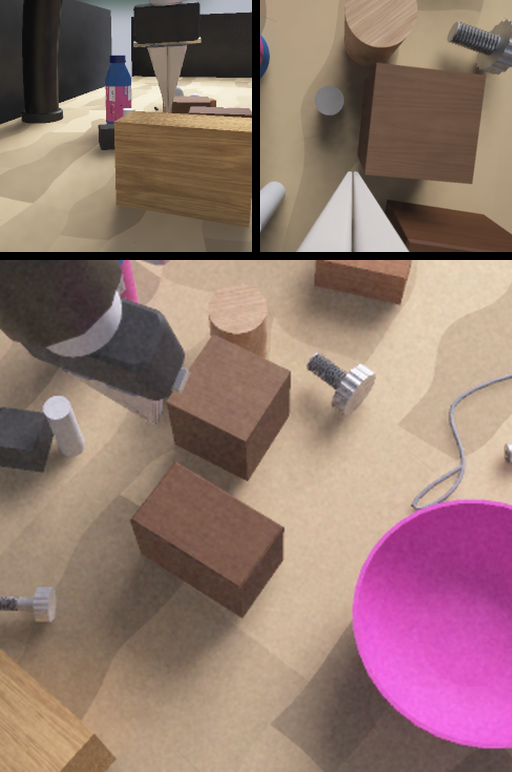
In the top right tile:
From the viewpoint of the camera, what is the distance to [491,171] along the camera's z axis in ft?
0.70

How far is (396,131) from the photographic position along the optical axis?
0.425 feet

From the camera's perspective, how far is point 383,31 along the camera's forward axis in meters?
0.13

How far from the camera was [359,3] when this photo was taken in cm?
13.1

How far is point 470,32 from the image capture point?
175 millimetres

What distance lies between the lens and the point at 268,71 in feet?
0.56

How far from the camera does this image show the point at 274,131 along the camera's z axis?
175mm

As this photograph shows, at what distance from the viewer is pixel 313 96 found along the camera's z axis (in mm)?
180

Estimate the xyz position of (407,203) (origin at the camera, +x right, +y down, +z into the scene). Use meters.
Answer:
(0.017, 0.066, 0.197)

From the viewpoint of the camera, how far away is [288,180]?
0.18m
